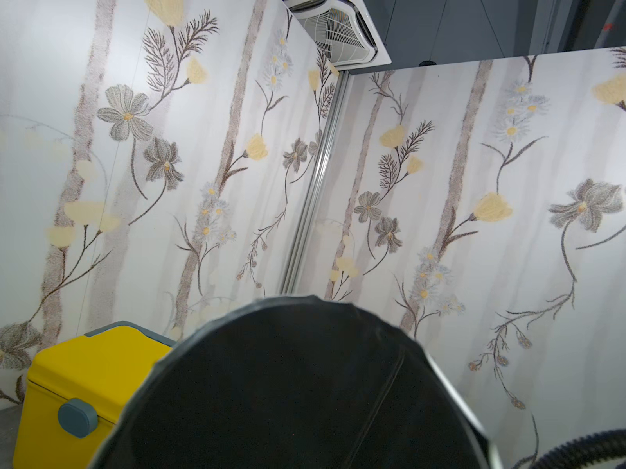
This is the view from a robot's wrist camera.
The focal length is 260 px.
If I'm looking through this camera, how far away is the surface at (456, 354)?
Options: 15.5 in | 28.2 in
28.2 in
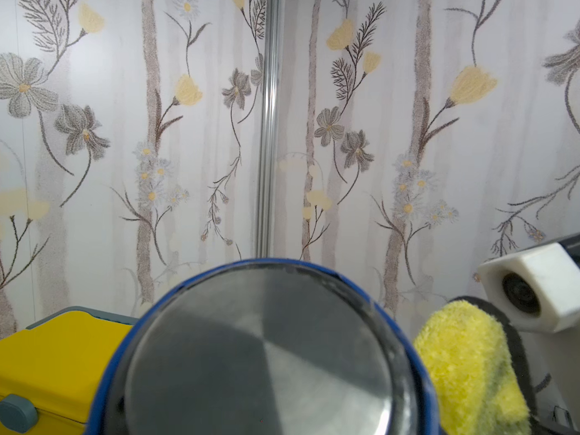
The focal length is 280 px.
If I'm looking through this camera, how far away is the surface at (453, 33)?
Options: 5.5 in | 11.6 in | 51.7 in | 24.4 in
24.4 in
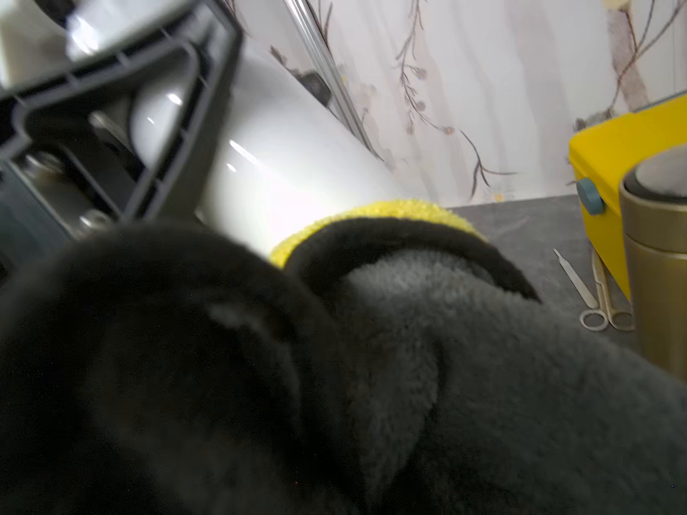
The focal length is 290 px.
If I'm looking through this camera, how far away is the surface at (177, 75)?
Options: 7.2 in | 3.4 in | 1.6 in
3.4 in
